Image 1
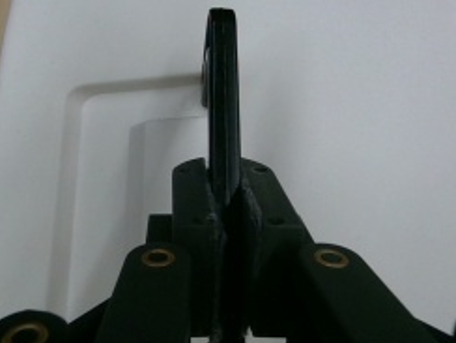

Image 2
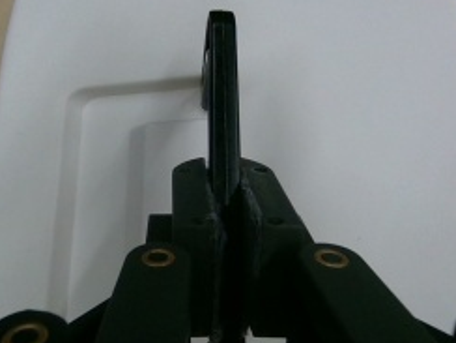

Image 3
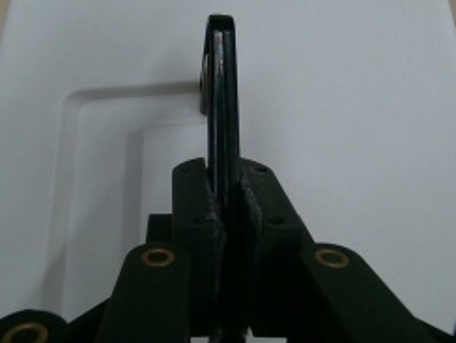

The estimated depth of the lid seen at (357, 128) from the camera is 14 centimetres.
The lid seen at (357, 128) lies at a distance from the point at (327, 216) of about 3 centimetres.
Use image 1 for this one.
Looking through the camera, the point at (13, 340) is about 5 centimetres away.
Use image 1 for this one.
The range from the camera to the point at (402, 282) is 12 centimetres.
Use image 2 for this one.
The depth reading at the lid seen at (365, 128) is 14 centimetres.
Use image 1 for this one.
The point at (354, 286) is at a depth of 7 centimetres.
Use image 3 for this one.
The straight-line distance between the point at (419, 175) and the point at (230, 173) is 7 centimetres.
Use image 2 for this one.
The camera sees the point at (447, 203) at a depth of 12 centimetres.
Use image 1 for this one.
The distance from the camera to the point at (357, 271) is 7 centimetres.
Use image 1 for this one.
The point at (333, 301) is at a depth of 6 centimetres.
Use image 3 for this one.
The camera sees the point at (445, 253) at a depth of 12 centimetres.
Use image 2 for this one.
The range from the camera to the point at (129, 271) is 7 centimetres.
